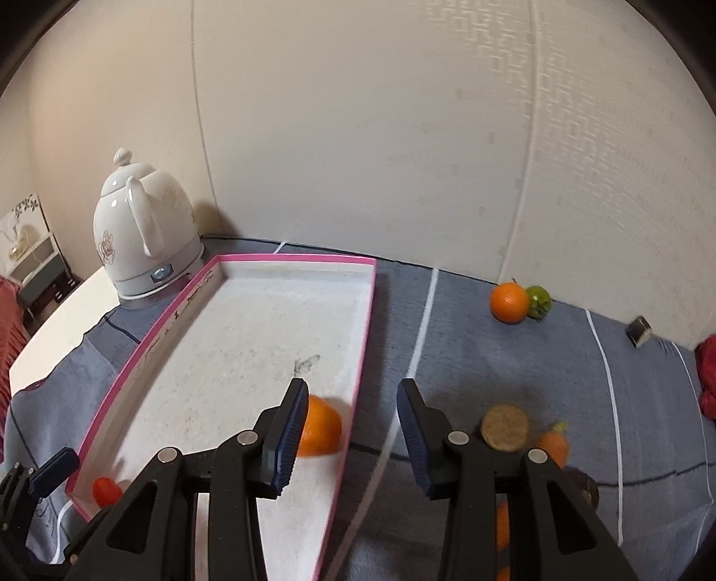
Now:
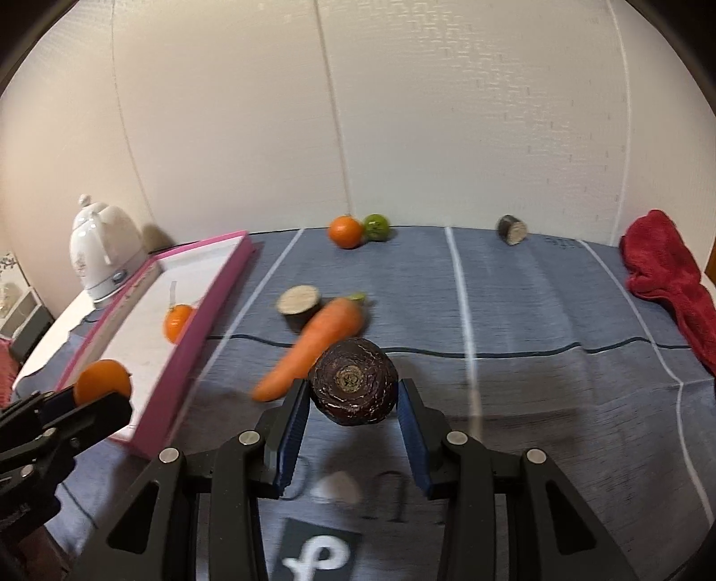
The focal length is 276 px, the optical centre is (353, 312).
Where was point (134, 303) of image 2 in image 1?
[186, 325]
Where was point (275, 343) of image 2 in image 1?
hidden
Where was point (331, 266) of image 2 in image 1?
[497, 349]
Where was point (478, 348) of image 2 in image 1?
[625, 476]
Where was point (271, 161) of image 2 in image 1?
[425, 173]
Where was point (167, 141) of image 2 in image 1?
[260, 97]
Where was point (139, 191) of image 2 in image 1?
[200, 157]
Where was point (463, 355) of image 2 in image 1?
[617, 485]
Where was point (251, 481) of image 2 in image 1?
on the gripper
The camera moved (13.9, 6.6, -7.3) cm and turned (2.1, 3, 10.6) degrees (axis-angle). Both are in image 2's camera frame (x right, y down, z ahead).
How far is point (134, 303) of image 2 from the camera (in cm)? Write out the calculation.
In image 1: (186, 325)
Lens distortion: too large to triangulate
Estimated depth ≈ 30.3 cm
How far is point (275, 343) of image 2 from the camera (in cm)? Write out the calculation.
In image 1: hidden, so can't triangulate
Estimated depth ≈ 21.2 cm
